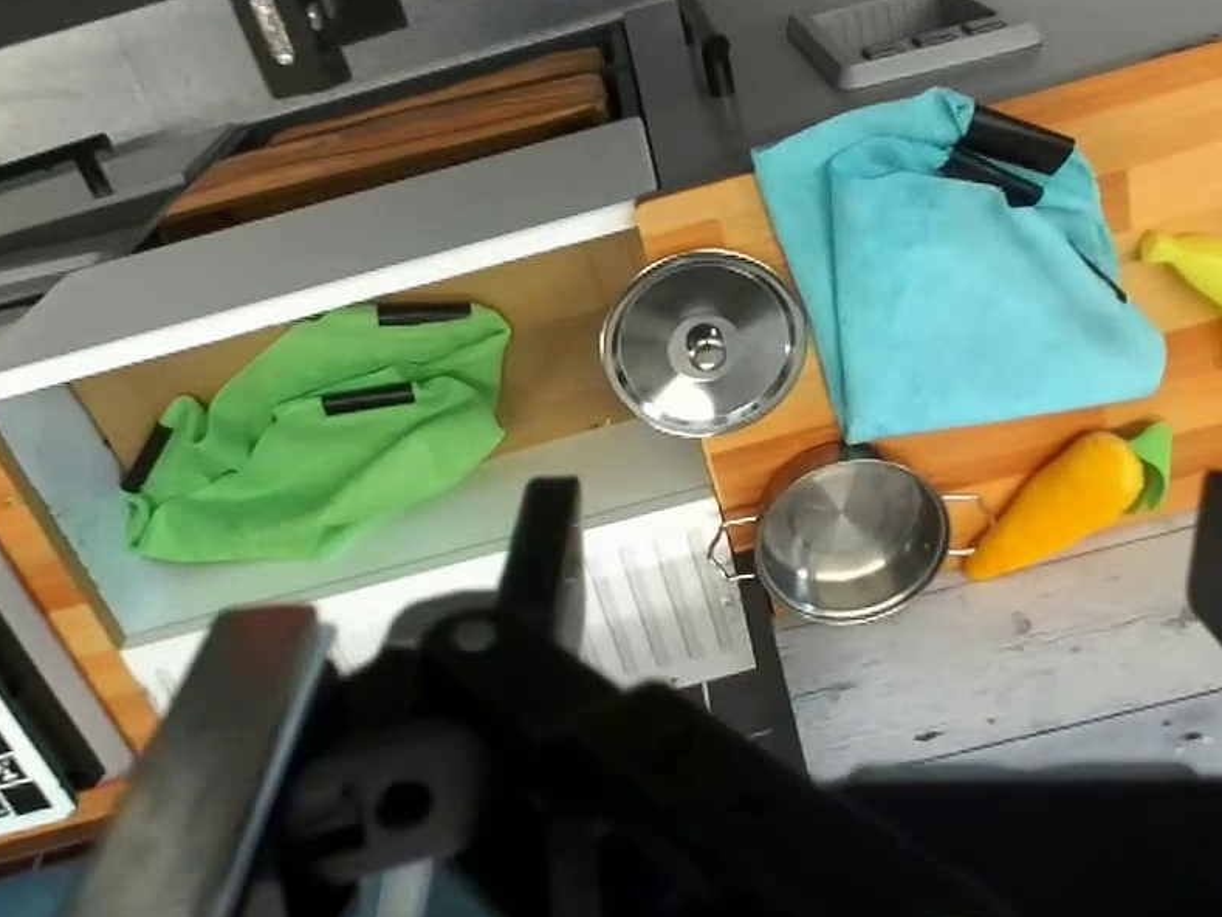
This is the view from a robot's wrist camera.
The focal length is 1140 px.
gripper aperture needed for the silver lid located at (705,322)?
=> Around 9.7 centimetres.
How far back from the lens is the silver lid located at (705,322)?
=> Around 54.2 centimetres.
